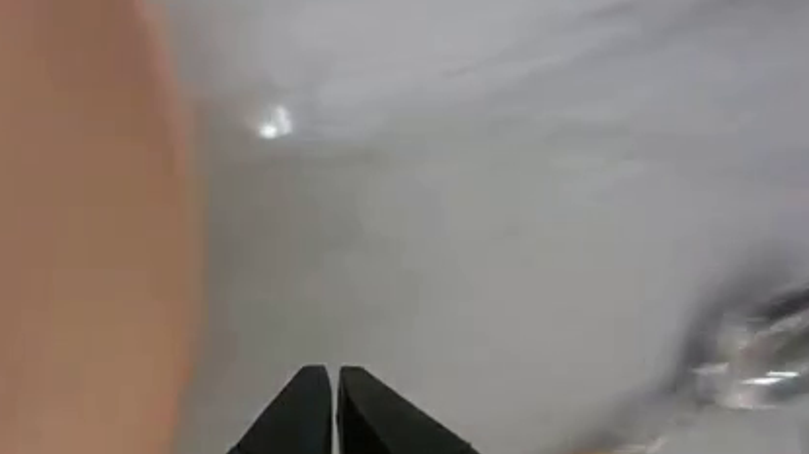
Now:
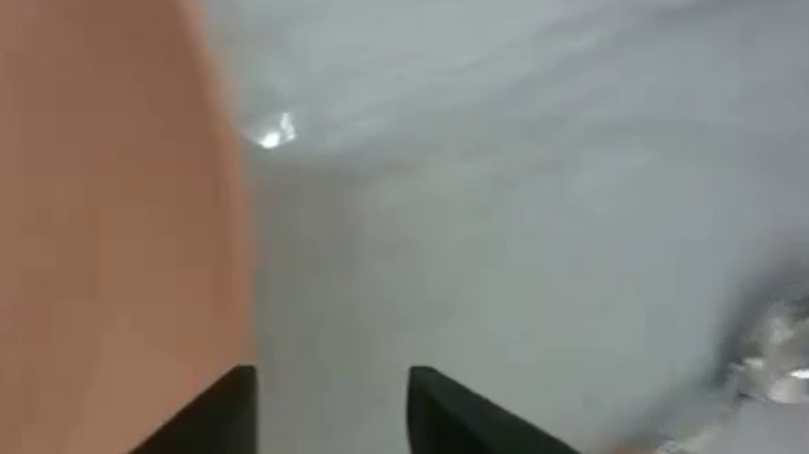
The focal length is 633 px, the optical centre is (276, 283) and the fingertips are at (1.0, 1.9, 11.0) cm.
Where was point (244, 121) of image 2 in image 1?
[238, 111]
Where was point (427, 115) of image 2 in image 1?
[418, 112]
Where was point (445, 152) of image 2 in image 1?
[434, 150]
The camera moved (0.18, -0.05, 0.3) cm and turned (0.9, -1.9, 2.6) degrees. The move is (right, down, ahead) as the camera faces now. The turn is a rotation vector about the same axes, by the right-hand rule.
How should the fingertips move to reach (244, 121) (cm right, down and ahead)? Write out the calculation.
In image 1: (238, 111)
Lens distortion: small
Corrected for the turn = (238, 111) rotated by (-0.9, 1.9, -2.6) degrees = (252, 123)
Disparity in x = 252 - 244 = 8 px, too small to triangulate
Depth ≈ 14.2 cm
Right of the camera = (x - centre x) × depth / focal length = (244 - 276) × 14.2 / 633 = -0.7 cm
Down from the camera = (y - centre y) × depth / focal length = (121 - 283) × 14.2 / 633 = -3.6 cm
Offset = (right, down, depth) - fingertips = (-0.7, -3.6, 14.2) - (1.0, 1.9, 11.0) = (-1.7, -5.5, 3.2) cm
Would closing now pinch that exact spot? no
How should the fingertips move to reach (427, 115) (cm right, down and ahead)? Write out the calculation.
In image 1: (418, 112)
Lens distortion: small
Corrected for the turn = (418, 112) rotated by (-0.9, 1.9, -2.6) degrees = (432, 115)
Disparity in x = 432 - 427 = 5 px, too small to triangulate
Depth ≈ 15.6 cm
Right of the camera = (x - centre x) × depth / focal length = (427 - 276) × 15.6 / 633 = 3.7 cm
Down from the camera = (y - centre y) × depth / focal length = (115 - 283) × 15.6 / 633 = -4.1 cm
Offset = (right, down, depth) - fingertips = (3.7, -4.1, 15.6) - (1.0, 1.9, 11.0) = (2.7, -6.0, 4.6) cm
Would closing now pinch that exact spot? no
